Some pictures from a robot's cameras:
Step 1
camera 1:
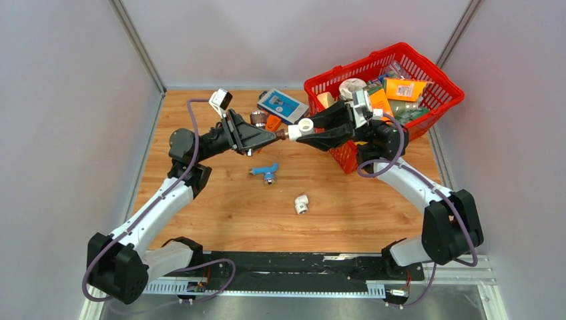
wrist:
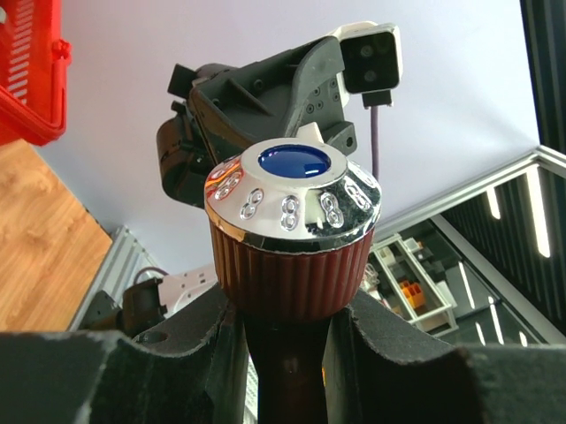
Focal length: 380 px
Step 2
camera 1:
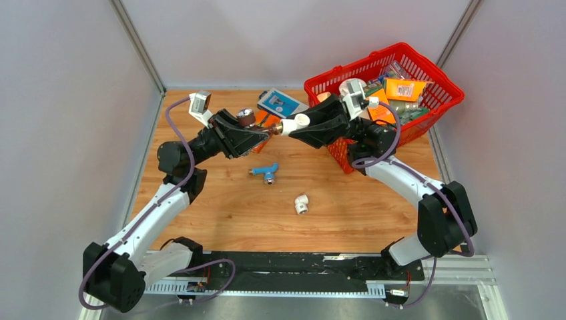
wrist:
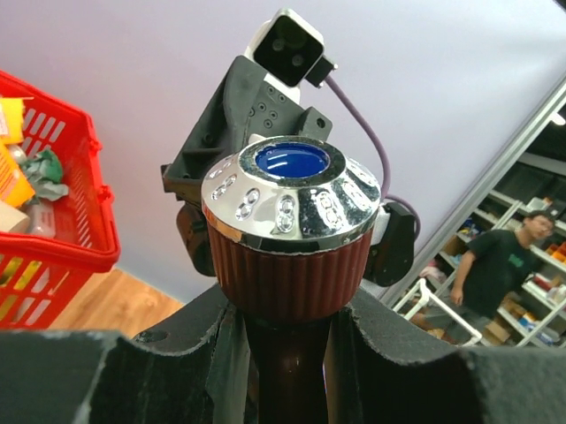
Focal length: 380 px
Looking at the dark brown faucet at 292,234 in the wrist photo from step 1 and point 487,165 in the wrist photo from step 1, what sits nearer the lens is the dark brown faucet at 292,234 in the wrist photo from step 1.
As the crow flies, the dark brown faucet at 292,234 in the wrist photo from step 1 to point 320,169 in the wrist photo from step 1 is 1.8 centimeters.
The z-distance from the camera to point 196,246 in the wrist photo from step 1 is 89.3 centimeters.
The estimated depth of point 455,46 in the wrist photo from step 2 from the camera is 75.1 centimeters.
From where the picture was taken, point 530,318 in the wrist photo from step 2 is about 409.9 centimeters away.
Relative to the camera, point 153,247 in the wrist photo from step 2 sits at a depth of 85.7 centimeters.
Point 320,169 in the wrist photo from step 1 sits 8.1 centimeters from the camera.
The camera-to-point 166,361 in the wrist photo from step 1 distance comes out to 4.3 centimeters.
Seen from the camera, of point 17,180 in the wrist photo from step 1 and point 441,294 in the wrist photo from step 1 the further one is point 441,294 in the wrist photo from step 1.
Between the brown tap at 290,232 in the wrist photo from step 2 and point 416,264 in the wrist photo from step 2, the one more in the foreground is the brown tap at 290,232 in the wrist photo from step 2.
